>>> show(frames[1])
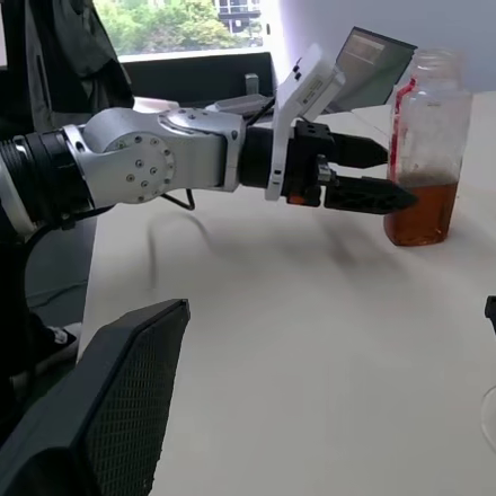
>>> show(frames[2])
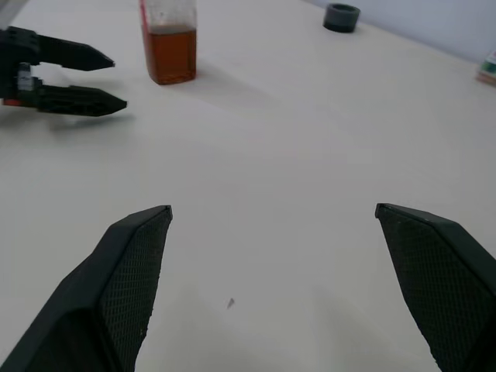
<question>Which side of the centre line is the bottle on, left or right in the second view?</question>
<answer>left</answer>
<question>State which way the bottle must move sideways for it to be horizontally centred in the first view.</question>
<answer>left</answer>
